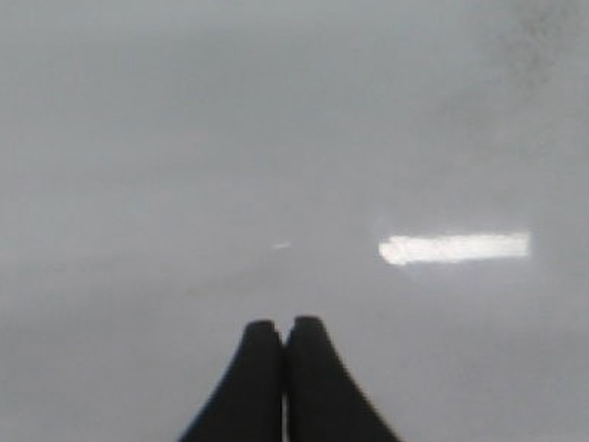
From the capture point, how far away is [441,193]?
0.187m

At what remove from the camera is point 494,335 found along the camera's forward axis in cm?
19.0

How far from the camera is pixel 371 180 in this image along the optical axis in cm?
18.8

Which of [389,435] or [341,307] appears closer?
[389,435]

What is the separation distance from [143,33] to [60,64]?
0.077ft

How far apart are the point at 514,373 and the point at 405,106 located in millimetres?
74

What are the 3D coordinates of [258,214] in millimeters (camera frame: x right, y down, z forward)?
(-9, -2, 190)

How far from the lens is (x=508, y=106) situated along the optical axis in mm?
185

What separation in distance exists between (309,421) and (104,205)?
0.122 m

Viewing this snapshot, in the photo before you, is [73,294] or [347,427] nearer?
[347,427]

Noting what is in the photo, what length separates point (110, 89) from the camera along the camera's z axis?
0.620ft

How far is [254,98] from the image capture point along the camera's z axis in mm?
188

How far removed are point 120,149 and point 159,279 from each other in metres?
0.036

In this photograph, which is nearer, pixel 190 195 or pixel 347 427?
pixel 347 427

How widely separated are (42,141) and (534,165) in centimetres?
12.8

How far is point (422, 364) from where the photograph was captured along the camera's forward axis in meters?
0.191

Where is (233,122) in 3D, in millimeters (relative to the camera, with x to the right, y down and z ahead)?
(-16, -26, 188)

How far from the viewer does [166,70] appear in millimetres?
188

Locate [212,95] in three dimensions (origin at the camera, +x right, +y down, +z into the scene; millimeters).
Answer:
(-21, -33, 188)

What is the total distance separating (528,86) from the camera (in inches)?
7.26

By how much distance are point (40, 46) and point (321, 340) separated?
0.415 ft
